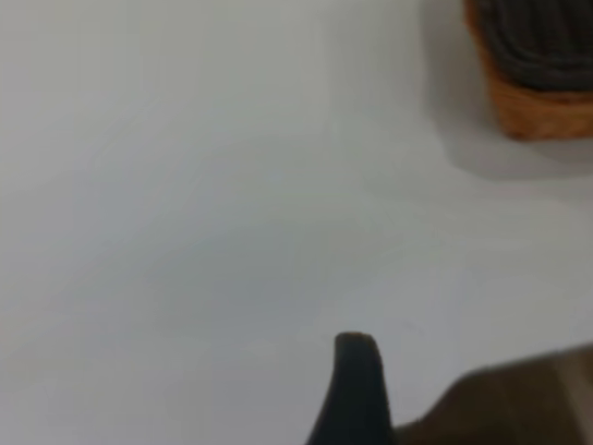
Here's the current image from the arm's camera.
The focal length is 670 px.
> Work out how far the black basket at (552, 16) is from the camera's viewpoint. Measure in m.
0.534
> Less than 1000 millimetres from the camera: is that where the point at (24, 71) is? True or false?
True.
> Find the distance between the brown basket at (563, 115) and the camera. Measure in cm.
47.0
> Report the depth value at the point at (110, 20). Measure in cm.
60.4
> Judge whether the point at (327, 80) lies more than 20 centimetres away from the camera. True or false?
True.
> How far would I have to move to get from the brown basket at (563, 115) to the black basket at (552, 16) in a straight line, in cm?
11.0
